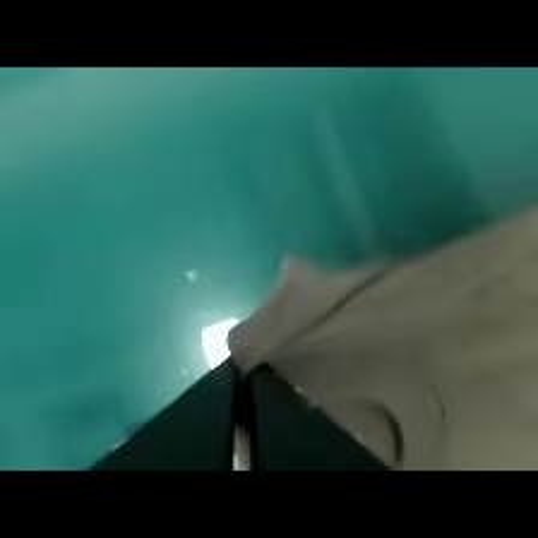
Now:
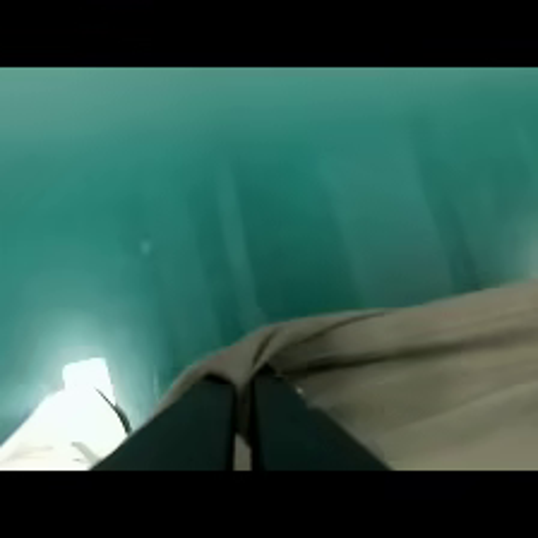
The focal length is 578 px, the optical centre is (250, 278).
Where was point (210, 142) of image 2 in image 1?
[224, 138]
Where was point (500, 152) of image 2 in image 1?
out of view
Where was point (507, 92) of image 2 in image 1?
out of view
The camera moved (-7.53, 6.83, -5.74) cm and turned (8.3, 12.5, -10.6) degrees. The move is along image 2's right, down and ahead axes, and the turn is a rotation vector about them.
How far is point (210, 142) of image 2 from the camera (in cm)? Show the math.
Same point in image 1: (224, 138)
Lens distortion: small
With the camera's turn undone = (224, 138) rotated by (-8.3, -12.5, 10.6) degrees = (116, 207)
Parallax in x = 116 - 210 = -94 px
Pixels from centre = 116 - 250 = -134 px
Depth = (focal length * move right - pixels from centre * move ahead) / parallax = (578 * (-7.53) - (-134) * (-5.74)) / (-94) = (-4352.34 - 769.16) / (-94) = -5121.5 / (-94) = 54.5 cm
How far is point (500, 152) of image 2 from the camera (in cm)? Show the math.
Same point in image 1: out of view, so can't triangulate
Depth ~ 55.9 cm
